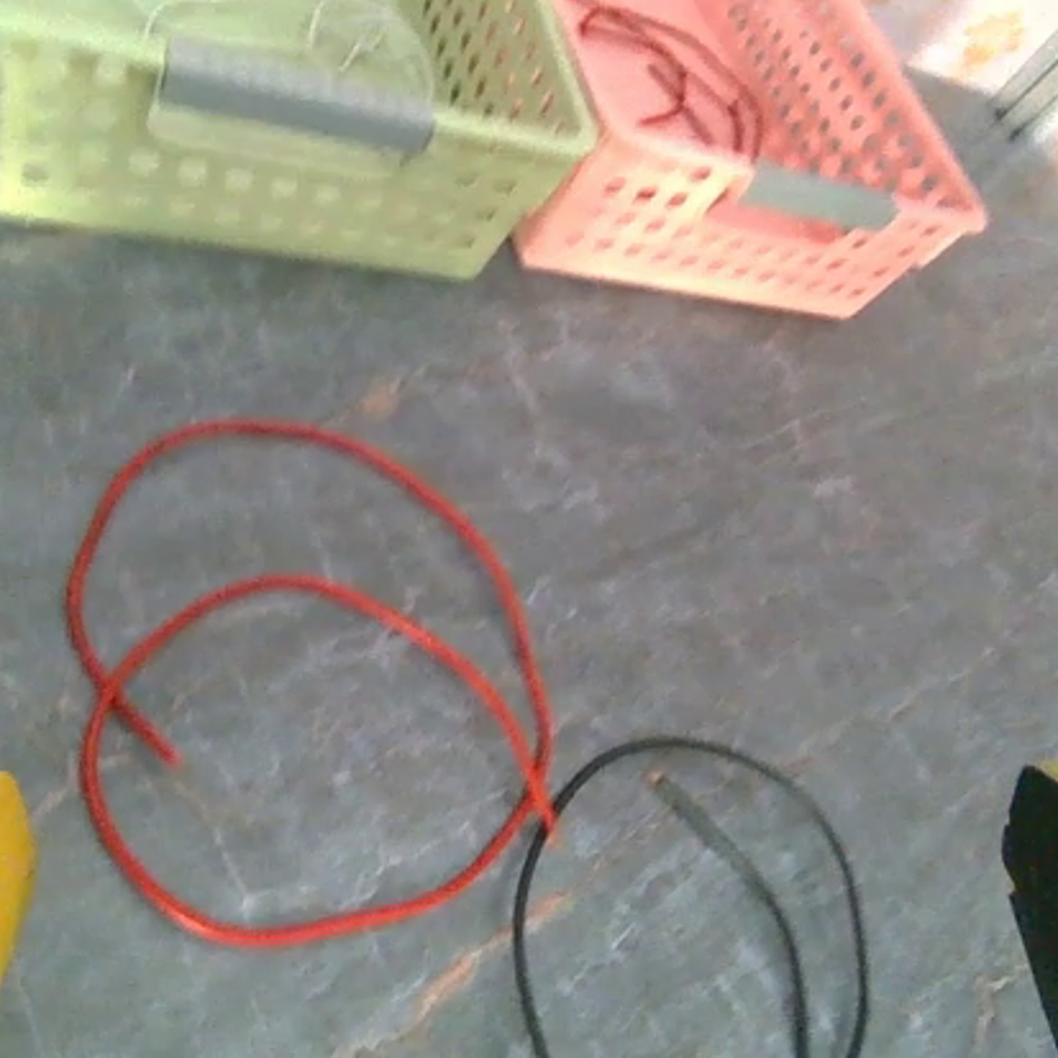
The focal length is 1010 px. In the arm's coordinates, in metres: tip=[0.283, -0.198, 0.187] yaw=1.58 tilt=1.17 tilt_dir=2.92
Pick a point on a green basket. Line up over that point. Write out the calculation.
Green basket: pixel (65, 116)
Going straight down, the gripper lands at: (143, 1046)
Offset right in the image ≈ -0.079 m
Offset up in the image ≈ 0.217 m
Image right, in the arm's axes = (cos(yaw), sin(yaw)) = (cos(1.58), sin(1.58)) = (-0.009, 1.000)
Image up, in the arm's axes = (-sin(yaw), cos(yaw)) = (-1.000, -0.009)
Move = offset right × image right + offset up × image up = -0.079 × (-0.009, 1.000) + 0.217 × (-1.000, -0.009) = (-0.216, -0.081) m
New position = tip + move = (0.283, -0.198) + (-0.216, -0.081) = (0.067, -0.279) m
Distance to move = √((-0.216)² + (-0.081)²) = 0.231 m
Lined up already (within 0.02 m)? 0.231 ≥ 0.02, so no
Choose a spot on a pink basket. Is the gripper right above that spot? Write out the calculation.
Pink basket: pixel (846, 193)
Going straight down, the gripper lands at: (143, 1046)
Offset right in the image ≈ 0.191 m
Offset up in the image ≈ 0.291 m
Image right, in the arm's axes = (cos(yaw), sin(yaw)) = (cos(1.58), sin(1.58)) = (-0.009, 1.000)
Image up, in the arm's axes = (-sin(yaw), cos(yaw)) = (-1.000, -0.009)
Move = offset right × image right + offset up × image up = 0.191 × (-0.009, 1.000) + 0.291 × (-1.000, -0.009) = (-0.293, 0.188) m
New position = tip + move = (0.283, -0.198) + (-0.293, 0.188) = (-0.010, -0.010) m
Distance to move = √((-0.293)² + 0.188²) = 0.348 m
Lined up (within 0.02 m)? 0.348 ≥ 0.02, so no
